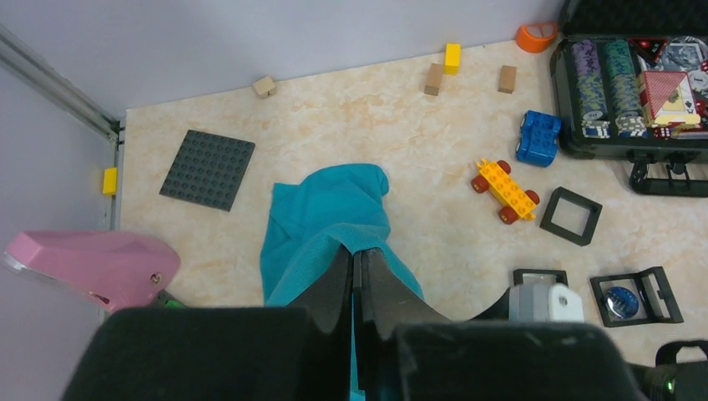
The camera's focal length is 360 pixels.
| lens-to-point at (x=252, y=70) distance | 25.5 in |
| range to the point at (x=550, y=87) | 25.4 in |
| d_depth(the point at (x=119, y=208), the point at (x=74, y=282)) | 7.4 in |
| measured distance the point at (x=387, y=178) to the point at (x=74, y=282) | 17.5 in |
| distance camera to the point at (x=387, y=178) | 23.7 in |
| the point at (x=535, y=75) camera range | 25.8 in |
